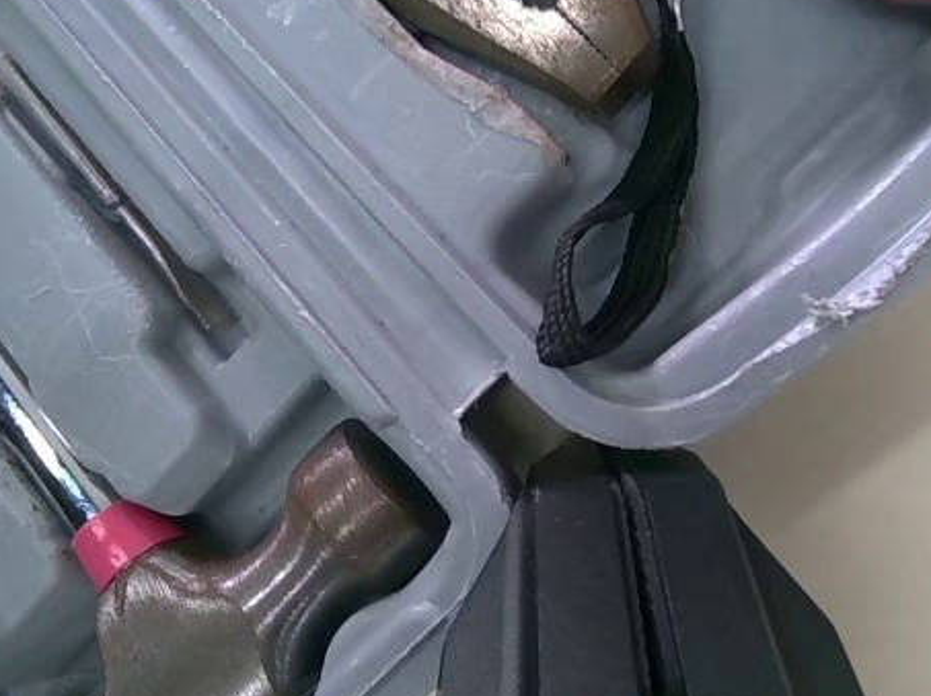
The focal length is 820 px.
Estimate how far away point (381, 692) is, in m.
0.089
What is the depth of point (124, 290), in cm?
10.4
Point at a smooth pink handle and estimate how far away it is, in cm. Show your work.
Location: (122, 532)
Endpoints: (82, 565), (156, 513)
Apparent size = √((156 − 82)² + (565 − 513)²) = 90 px
True size ≈ 1.1 cm
Distance from the camera = focal length × true size / apparent size = 820 × 1.1 / 90 = 10.0 cm
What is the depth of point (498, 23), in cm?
9.1
